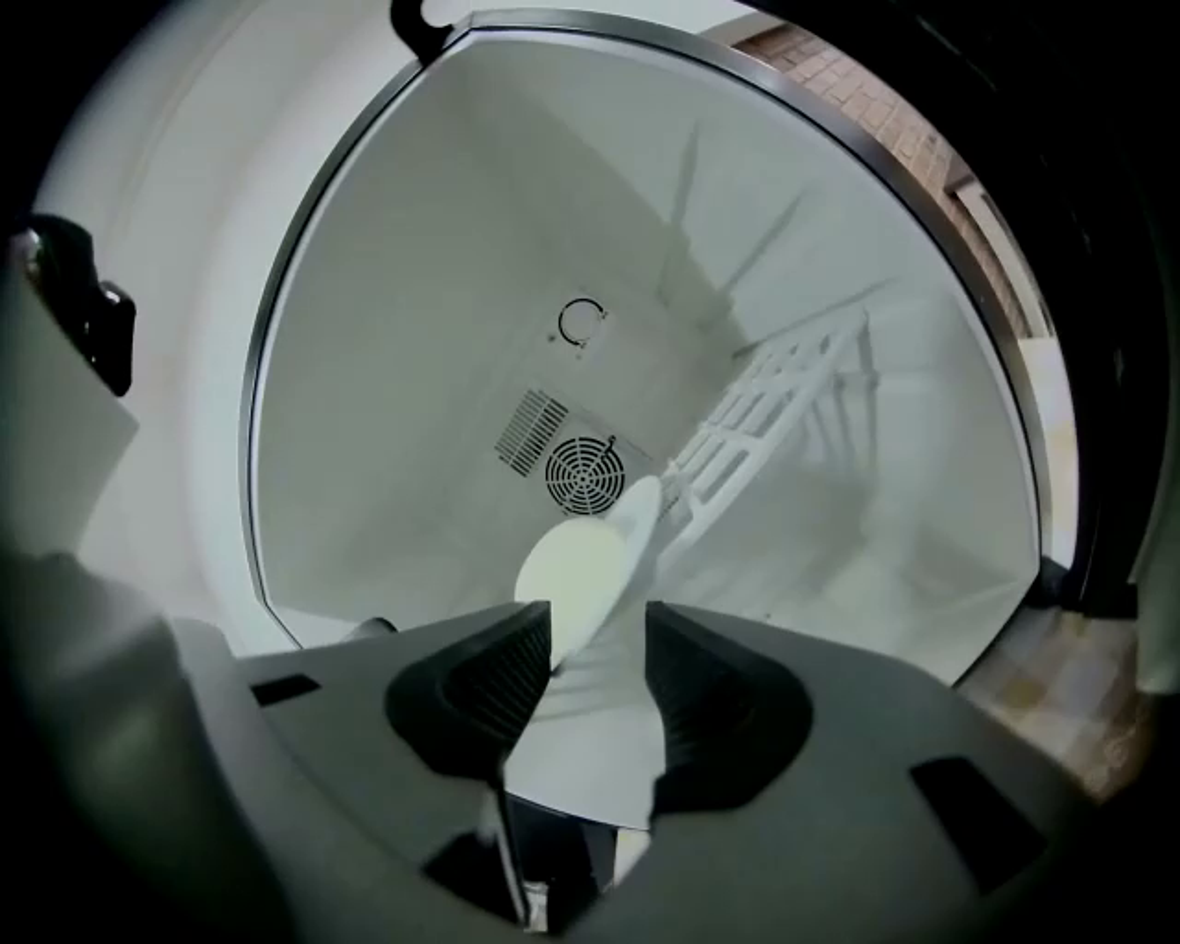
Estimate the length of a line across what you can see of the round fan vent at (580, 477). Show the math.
Physical size ≈ 8.1 cm
Endpoints: (549, 487), (623, 464)
Apparent size = √((623 - 549)² + (487 - 464)²) = 77 px
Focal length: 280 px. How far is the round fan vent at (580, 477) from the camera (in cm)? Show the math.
Distance = focal length · physical size / apparent size = 280 · 8.1 / 77 = 29.5 cm
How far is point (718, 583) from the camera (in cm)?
26.7
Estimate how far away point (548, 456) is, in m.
0.285
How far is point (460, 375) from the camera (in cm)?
24.0
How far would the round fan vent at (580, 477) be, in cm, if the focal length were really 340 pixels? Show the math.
Distance = focal length · physical size / apparent size = 340 · 8.1 / 77 = 35.8 cm
